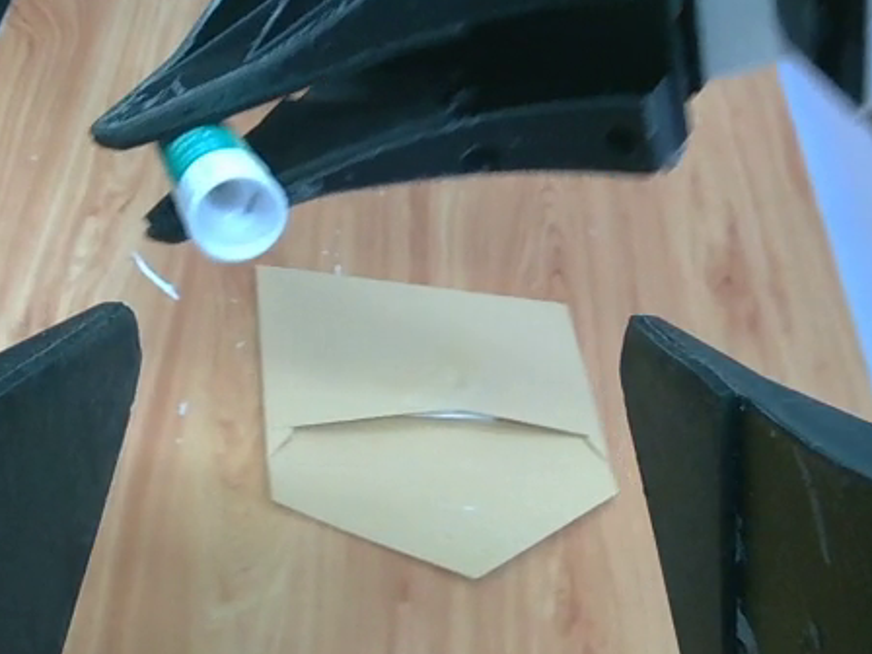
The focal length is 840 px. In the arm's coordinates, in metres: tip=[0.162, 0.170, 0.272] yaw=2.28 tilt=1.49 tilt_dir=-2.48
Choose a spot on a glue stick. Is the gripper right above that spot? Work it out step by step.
Glue stick: pixel (226, 187)
Where the gripper would land: (60, 586)
Error right in the image: about -0.028 m, after correcting for the viewing angle (in raw pixels, the point is right of the landing spot)
Error up in the image: about 0.029 m
Image right, in the arm's axes = (cos(yaw), sin(yaw)) = (cos(2.28), sin(2.28)) = (-0.651, 0.759)
Image up, in the arm's axes = (-sin(yaw), cos(yaw)) = (-0.759, -0.651)
Move = error right * image right + error up * image up = -0.028 * (-0.651, 0.759) + 0.029 * (-0.759, -0.651) = (-0.004, -0.040) m
Target = tip + move = (0.162, 0.170) + (-0.004, -0.040) = (0.158, 0.130) m
Length of the move = sqrt((-0.004)^2 + (-0.040)^2) = 0.040 m
Lined up (within 0.02 m)? 0.040 >= 0.02, so no
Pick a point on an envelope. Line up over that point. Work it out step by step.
Envelope: pixel (433, 421)
Where the gripper would land: (60, 586)
Error right in the image: about 0.175 m
Error up in the image: about 0.104 m
Image right, in the arm's axes = (cos(yaw), sin(yaw)) = (cos(2.28), sin(2.28)) = (-0.651, 0.759)
Image up, in the arm's axes = (-sin(yaw), cos(yaw)) = (-0.759, -0.651)
Move = error right * image right + error up * image up = 0.175 * (-0.651, 0.759) + 0.104 * (-0.759, -0.651) = (-0.193, 0.065) m
Target = tip + move = (0.162, 0.170) + (-0.193, 0.065) = (-0.031, 0.235) m
Length of the move = sqrt((-0.193)^2 + 0.065^2) = 0.204 m
Already lined up (within 0.02 m)? 0.204 >= 0.02, so no
